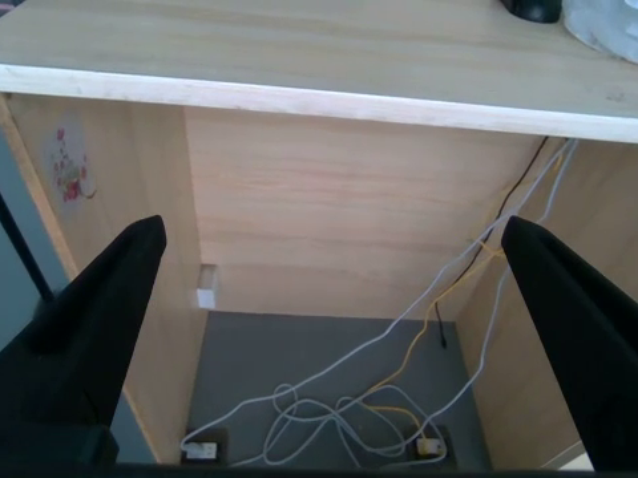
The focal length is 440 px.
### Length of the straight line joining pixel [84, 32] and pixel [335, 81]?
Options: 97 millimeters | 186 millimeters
186 millimeters

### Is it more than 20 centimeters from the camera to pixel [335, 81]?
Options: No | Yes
Yes

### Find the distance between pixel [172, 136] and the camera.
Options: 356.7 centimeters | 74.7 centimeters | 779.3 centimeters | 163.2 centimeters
74.7 centimeters

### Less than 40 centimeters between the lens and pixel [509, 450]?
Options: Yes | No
No

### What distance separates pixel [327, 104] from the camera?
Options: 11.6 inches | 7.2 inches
11.6 inches

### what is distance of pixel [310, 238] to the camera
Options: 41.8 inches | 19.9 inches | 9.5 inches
41.8 inches

